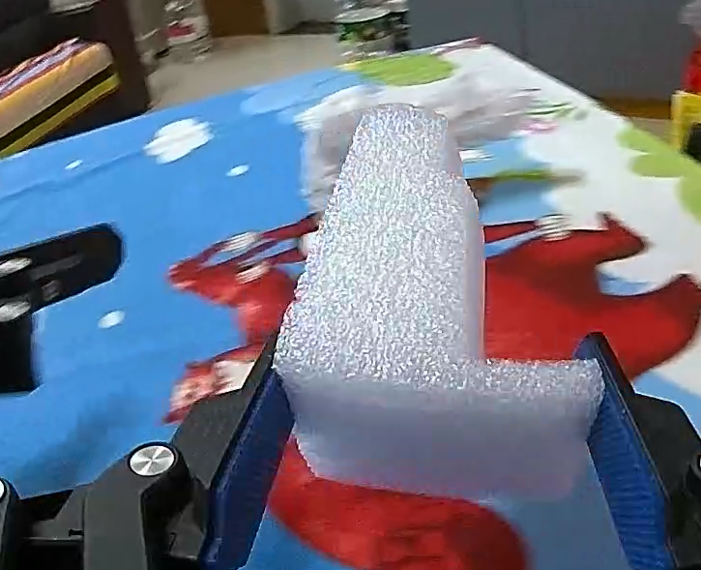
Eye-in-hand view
Depth to the spot at pixel column 84, row 474, please. Give it in inches.
8.9 in
Is the spot at pixel column 658, row 499 nearer the camera than the spot at pixel column 601, row 255 is?
yes
how far away is the spot at pixel column 690, row 55 from the camera in this shot
Give it in inches.
58.2 in
How much extra distance from the camera does the spot at pixel column 557, row 171 have compared with the spot at pixel column 473, row 285 (inches)?
9.1 in
How far from the camera would you say the spot at pixel column 651, row 278 is (inches)?
10.1 in
How far are the spot at pixel column 690, row 55 and the spot at pixel column 658, row 499 from each other (inches)?
73.0 in
